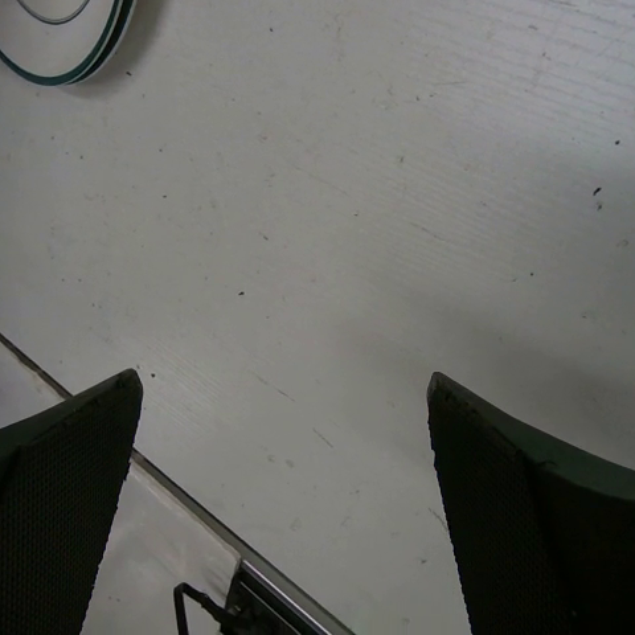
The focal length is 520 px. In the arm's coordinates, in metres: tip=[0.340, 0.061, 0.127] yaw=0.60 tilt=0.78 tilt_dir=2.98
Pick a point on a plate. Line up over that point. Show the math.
Plate: pixel (49, 40)
Going straight down, the gripper lands at: (438, 286)
Gap right in the image ≈ -0.275 m
Gap up in the image ≈ 0.118 m
Image right, in the arm's axes = (cos(yaw), sin(yaw)) = (cos(0.60), sin(0.60)) = (0.825, 0.565)
Image up, in the arm's axes = (-sin(yaw), cos(yaw)) = (-0.565, 0.825)
Move = gap right × image right + gap up × image up = -0.275 × (0.825, 0.565) + 0.118 × (-0.565, 0.825) = (-0.294, -0.058) m
Target = tip + move = (0.340, 0.061) + (-0.294, -0.058) = (0.046, 0.003) m
Length of the move = √((-0.294)² + (-0.058)²) = 0.300 m
Lined up before the move (within 0.02 m)? 0.300 ≥ 0.02, so no
